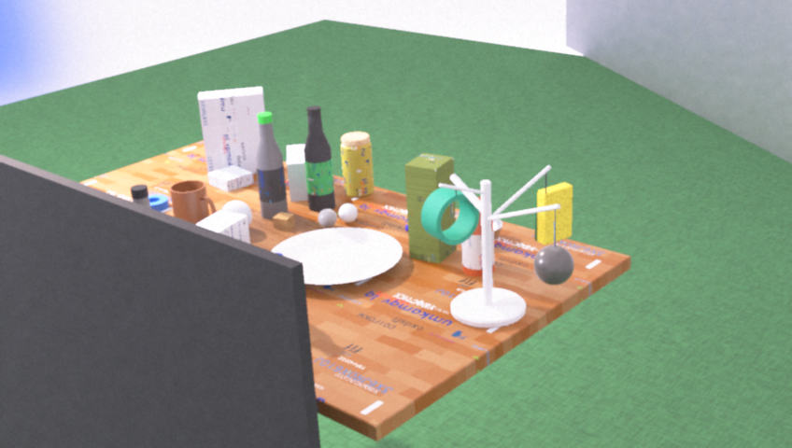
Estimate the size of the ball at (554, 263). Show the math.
Actual size ≈ 6.1 cm
Opposite edges: (539, 279), (567, 251)
Size in pixels = √((567 - 539)² + (279 - 251)²) = 40 px
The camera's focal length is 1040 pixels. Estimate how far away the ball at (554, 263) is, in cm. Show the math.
Depth = focal length · actual size / size in pixels = 1040 · 6.1 / 40 = 158.6 cm
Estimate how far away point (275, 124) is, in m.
5.802
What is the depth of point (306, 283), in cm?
192.3
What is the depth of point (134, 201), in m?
1.837
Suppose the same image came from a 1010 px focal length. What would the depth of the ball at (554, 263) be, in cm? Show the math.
Depth = focal length · actual size / size in pixels = 1010 · 6.1 / 40 = 154.0 cm
